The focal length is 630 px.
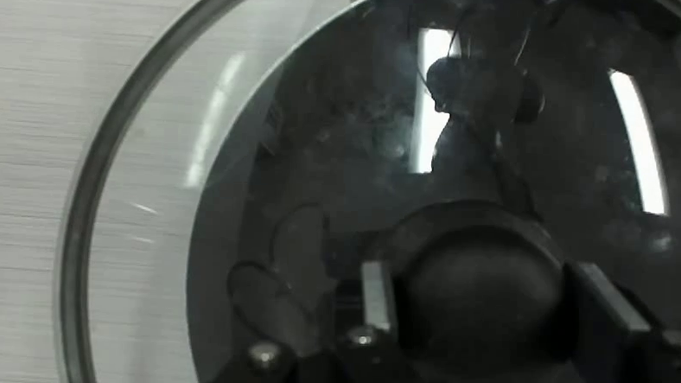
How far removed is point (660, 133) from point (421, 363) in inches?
4.44

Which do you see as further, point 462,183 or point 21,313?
point 21,313

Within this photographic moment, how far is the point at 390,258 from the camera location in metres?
0.16

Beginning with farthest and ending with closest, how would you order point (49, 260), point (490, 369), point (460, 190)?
1. point (49, 260)
2. point (460, 190)
3. point (490, 369)

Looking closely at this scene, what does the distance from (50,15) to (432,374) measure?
1.000 ft

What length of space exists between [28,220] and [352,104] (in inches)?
9.29

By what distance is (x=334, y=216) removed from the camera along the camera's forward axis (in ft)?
0.66

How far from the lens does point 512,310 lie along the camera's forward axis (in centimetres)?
15.2

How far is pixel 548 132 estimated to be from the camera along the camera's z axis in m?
0.20

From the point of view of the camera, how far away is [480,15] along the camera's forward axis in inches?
7.97

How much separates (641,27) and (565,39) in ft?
0.08

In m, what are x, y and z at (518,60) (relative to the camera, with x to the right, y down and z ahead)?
(0.056, -0.041, 0.200)

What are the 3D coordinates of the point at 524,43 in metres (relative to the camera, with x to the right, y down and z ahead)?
(0.058, -0.046, 0.201)

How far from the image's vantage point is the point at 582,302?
15.3 cm

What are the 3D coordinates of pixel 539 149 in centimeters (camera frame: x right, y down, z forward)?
(6.2, -1.3, 19.8)

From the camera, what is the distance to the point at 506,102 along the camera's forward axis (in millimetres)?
199

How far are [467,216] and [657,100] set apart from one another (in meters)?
0.09

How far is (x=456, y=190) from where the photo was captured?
0.643 feet

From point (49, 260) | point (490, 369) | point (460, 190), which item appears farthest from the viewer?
point (49, 260)

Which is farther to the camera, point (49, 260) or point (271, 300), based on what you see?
point (49, 260)

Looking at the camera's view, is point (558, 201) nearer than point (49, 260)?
Yes

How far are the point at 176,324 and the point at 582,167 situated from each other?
24.2 centimetres

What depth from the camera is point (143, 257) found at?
13.87 inches
